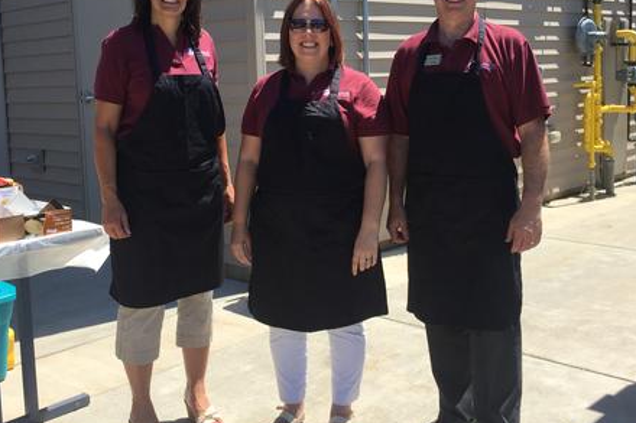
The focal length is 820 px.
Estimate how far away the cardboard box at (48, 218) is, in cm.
300.0
